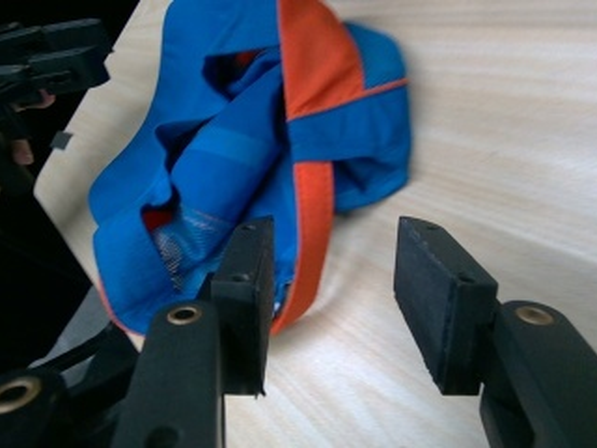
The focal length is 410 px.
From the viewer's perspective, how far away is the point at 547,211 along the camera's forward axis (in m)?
0.128

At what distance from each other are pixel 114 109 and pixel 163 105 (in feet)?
0.393

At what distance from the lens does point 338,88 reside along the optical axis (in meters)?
0.164

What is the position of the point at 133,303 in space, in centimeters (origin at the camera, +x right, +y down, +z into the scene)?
(-8.1, 3.9, 19.9)

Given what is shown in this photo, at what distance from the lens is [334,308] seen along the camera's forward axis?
0.164 m

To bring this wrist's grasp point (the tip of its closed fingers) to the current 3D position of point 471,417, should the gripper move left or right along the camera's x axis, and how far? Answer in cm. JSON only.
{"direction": "right", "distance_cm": 4.2}

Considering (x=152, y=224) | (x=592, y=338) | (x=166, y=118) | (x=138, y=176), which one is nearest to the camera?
(x=592, y=338)

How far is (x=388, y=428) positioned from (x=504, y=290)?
5.9 centimetres

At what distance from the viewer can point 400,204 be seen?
0.533ft

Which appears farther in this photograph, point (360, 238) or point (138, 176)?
point (138, 176)

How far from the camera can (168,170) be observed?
0.246 metres

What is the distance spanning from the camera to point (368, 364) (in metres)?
0.147

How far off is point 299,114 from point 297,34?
3.8 centimetres

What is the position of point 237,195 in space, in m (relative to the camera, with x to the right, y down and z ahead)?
(-0.029, -0.014, 0.196)

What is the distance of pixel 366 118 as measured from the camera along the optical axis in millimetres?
161

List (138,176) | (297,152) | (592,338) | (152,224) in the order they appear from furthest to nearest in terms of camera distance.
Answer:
1. (138,176)
2. (152,224)
3. (297,152)
4. (592,338)

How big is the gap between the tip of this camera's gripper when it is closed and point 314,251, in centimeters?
4.5

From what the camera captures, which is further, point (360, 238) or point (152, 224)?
point (152, 224)

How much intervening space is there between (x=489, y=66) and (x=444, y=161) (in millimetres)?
43

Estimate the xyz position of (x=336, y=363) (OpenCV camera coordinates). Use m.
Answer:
(0.015, 0.053, 0.155)

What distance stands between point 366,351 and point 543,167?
88 millimetres

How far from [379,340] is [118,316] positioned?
0.128 metres

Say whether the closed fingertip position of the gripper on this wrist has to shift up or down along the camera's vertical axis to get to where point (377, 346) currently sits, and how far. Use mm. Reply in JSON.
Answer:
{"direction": "down", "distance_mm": 38}

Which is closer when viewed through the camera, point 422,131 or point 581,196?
point 581,196

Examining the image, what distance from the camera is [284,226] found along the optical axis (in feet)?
0.622

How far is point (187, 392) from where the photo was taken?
0.171ft

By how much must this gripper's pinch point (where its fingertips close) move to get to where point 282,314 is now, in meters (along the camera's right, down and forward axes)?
(-0.016, 0.030, 0.050)
